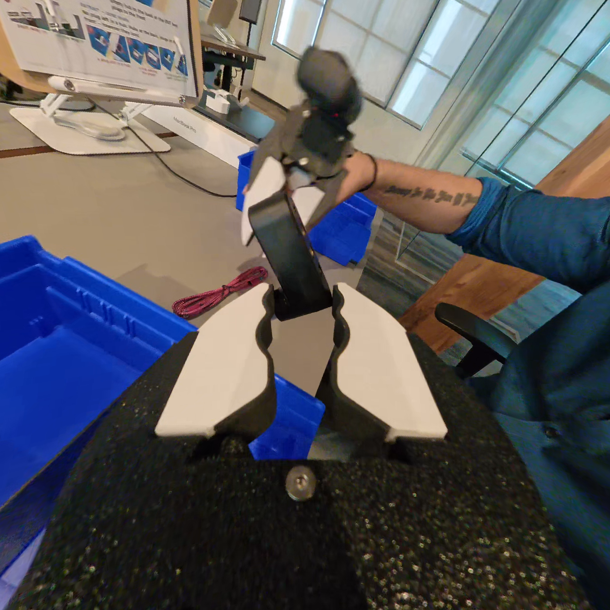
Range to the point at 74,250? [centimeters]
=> The z-distance from the camera to the point at 74,250 is 33.4 cm.
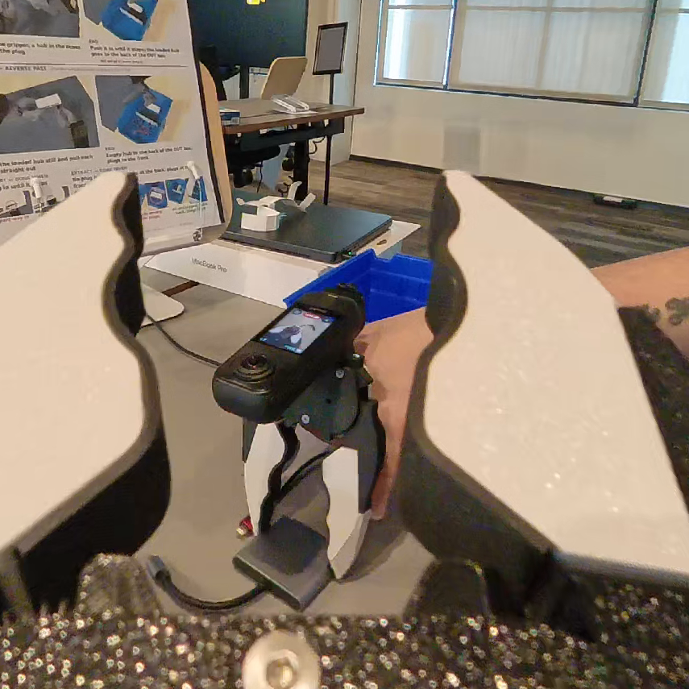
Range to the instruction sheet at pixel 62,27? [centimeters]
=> The z-distance from the camera to the instruction sheet at pixel 62,27 is 61.7 cm.
